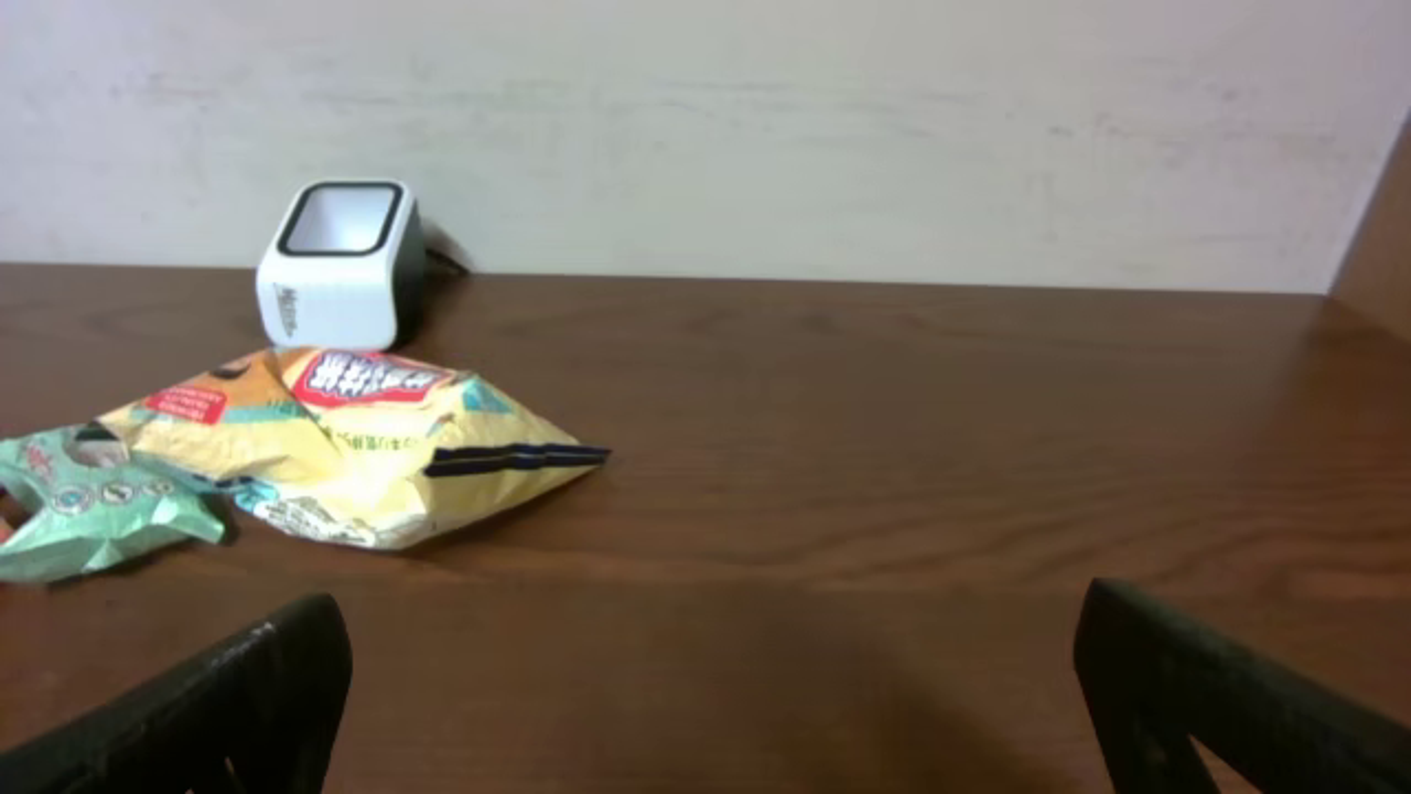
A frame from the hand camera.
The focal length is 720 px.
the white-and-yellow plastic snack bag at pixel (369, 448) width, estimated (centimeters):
9.4
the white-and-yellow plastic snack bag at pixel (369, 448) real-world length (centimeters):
22.3
